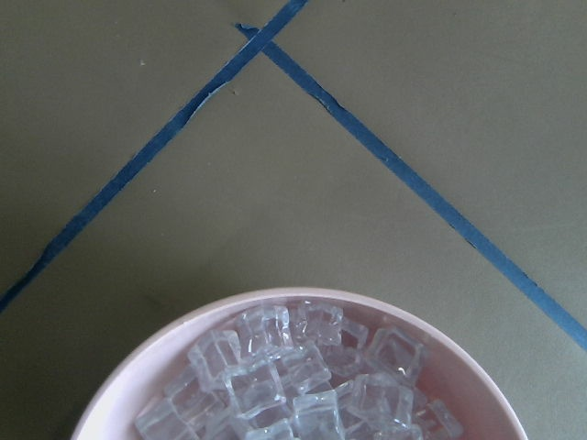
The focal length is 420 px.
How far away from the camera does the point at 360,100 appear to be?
0.28m

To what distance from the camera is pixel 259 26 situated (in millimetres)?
283

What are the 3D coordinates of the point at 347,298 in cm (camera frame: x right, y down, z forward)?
(2.2, 3.3, 17.6)

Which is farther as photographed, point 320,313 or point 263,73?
point 263,73

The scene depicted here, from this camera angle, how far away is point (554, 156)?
279mm

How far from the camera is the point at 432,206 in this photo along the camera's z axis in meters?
0.28

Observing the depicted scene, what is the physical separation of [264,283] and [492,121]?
0.605 feet

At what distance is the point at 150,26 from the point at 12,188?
0.463 ft

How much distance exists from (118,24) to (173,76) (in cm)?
5.2

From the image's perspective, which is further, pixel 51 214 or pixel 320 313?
pixel 51 214

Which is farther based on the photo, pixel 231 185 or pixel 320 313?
pixel 231 185

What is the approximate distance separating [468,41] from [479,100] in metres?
0.04

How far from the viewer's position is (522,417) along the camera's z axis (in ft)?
0.89

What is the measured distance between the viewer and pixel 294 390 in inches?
8.48

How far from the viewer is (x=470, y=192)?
0.28 m

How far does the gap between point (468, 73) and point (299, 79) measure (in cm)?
11.2

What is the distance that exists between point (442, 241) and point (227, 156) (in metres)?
0.15

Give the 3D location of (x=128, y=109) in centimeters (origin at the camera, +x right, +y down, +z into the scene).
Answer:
(-11.0, -7.2, 28.1)

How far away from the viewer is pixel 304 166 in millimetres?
278

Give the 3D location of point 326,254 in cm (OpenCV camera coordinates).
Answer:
(2.0, 2.3, 27.6)

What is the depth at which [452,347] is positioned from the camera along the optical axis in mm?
173
